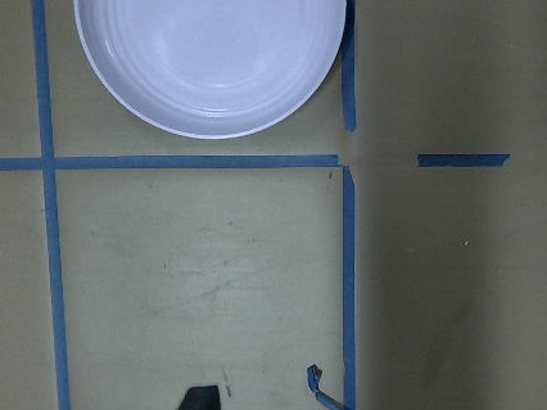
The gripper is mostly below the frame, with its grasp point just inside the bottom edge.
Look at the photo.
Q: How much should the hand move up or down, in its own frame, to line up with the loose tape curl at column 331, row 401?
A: 16.9cm down
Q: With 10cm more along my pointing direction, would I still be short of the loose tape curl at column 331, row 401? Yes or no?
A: Yes
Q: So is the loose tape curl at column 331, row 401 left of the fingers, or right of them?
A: Left
